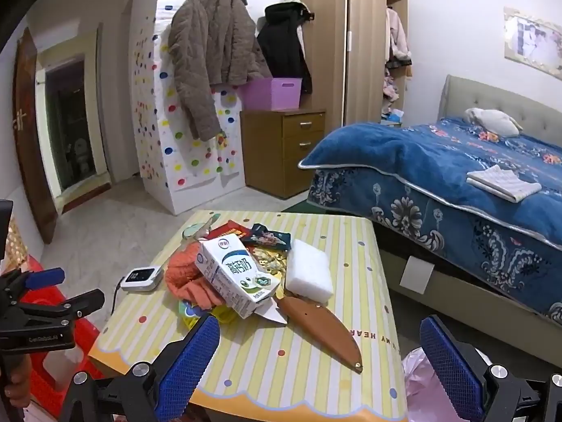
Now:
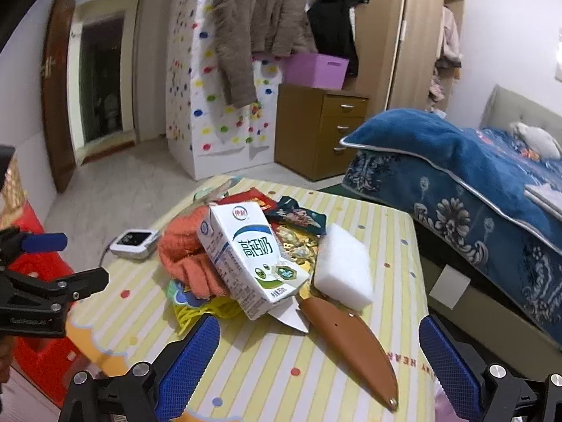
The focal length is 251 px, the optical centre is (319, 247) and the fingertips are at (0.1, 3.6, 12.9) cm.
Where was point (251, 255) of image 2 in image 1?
[236, 272]
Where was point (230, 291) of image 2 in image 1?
[225, 301]
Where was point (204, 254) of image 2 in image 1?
[202, 278]
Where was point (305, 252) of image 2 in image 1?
[277, 265]
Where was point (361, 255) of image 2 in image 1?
[321, 261]
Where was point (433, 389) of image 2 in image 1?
[396, 357]
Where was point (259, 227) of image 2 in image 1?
[238, 251]
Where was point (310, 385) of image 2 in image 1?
[293, 361]
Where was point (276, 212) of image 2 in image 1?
[250, 238]
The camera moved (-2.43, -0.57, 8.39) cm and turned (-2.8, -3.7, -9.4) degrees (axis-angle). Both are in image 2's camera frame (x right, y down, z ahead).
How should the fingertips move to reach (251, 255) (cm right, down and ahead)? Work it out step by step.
In image 1: (236, 272)
Lens distortion: small
Corrected for the turn = (236, 272) rotated by (2.8, 3.7, 9.4) degrees = (252, 247)
Disparity in y = 247 - 255 = -8 px, too small to triangulate
Estimated depth ≈ 20.0 cm
Right of the camera = (x - centre x) · depth / focal length = (251 - 319) · 20.0 / 251 = -5.4 cm
Down from the camera = (y - centre y) · depth / focal length = (255 - 247) · 20.0 / 251 = 0.6 cm
Offset = (right, down, depth) - fingertips = (-5.4, 0.6, 20.0) - (0.1, 3.6, 12.9) = (-5.5, -3.0, 7.1) cm
Between the fingers? no
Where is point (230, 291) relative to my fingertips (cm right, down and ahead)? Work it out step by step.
In image 1: (225, 301)
Lens distortion: small
Corrected for the turn = (225, 301) rotated by (2.8, 3.7, 9.4) degrees = (237, 273)
Disparity in y = 273 - 291 = -18 px
Pixels from centre = 273 - 247 = 26 px
Depth = (focal length · move down - pixels from centre · move ahead) / disparity = (251 · (-0.57) - 26 · 8.39) / (-18) = (-143.07 - 218.14) / (-18) = -361.21 / (-18) = 20.1 cm
Right of the camera ≈ -7.5 cm
Down from the camera ≈ 3.7 cm
Offset = (right, down, depth) - fingertips = (-7.5, 3.7, 20.1) - (0.1, 3.6, 12.9) = (-7.6, 0.1, 7.2) cm
Between the fingers? no
